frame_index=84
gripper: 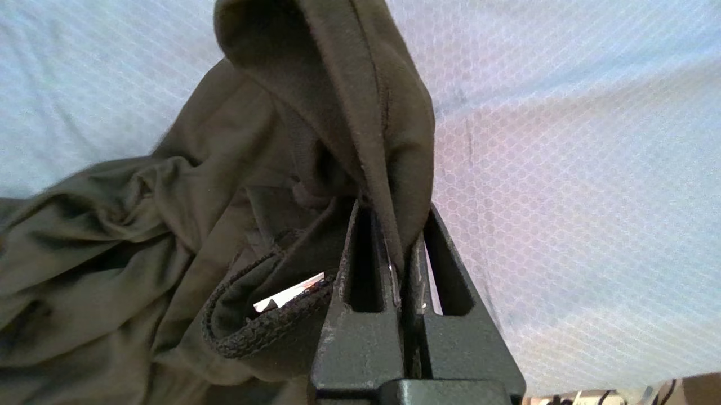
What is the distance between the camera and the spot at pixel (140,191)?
Roughly 18.5 cm.
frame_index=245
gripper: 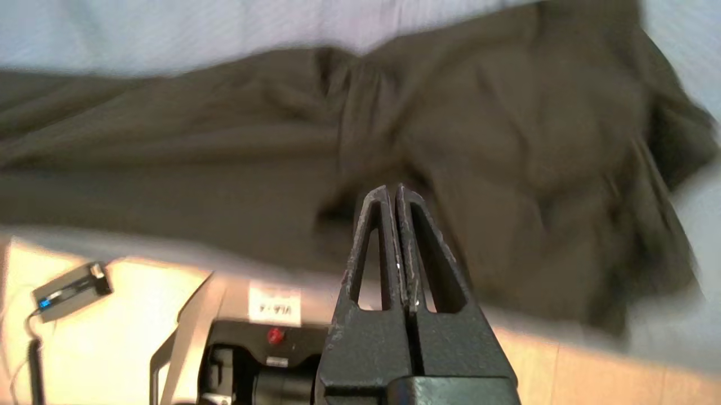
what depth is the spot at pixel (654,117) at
Roughly 21.4 cm.
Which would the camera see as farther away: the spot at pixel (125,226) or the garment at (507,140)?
The spot at pixel (125,226).
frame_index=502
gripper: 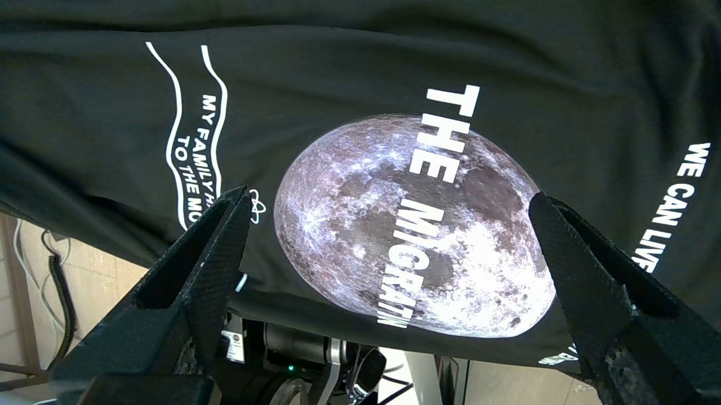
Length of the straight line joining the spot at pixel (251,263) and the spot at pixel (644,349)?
Roughly 18.0 cm.
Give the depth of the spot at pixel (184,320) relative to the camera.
Roughly 6.9 cm.
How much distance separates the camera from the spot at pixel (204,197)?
Roughly 18.6 cm.
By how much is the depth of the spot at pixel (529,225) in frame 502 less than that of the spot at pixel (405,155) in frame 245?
9.5 cm.
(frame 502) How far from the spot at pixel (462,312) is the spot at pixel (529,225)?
Roughly 5.7 cm.
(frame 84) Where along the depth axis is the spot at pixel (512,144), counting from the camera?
Roughly 19.9 cm.
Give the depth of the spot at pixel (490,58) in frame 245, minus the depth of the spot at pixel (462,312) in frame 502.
5.3 cm.
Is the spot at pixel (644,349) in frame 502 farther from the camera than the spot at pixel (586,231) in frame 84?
Nope.
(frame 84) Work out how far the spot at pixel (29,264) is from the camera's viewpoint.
Roughly 17.6 cm.
